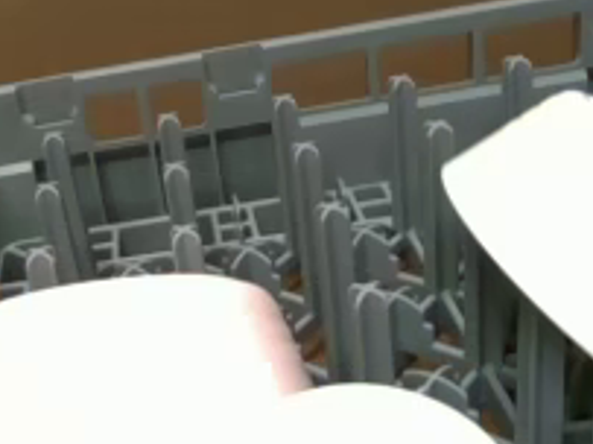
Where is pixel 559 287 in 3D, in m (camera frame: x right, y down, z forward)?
(0.070, 0.018, 0.279)

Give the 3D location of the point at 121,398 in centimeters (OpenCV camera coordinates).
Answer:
(-4.4, 4.4, 23.2)

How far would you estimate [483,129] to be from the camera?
1.606 ft

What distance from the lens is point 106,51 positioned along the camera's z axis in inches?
23.01

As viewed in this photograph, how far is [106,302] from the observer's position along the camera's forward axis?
0.26m

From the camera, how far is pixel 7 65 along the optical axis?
0.58 m

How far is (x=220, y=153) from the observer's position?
0.49 metres

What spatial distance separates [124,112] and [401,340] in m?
0.18

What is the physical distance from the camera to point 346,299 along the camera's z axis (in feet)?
1.22

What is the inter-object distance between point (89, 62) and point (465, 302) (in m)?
0.32

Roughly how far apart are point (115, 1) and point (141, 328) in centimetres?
36.5

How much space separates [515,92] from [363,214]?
0.09 m

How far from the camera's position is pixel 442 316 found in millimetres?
411

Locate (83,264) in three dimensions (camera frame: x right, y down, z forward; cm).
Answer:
(-10.3, 2.0, 44.6)

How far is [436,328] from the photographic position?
0.41 metres

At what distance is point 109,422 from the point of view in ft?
0.74
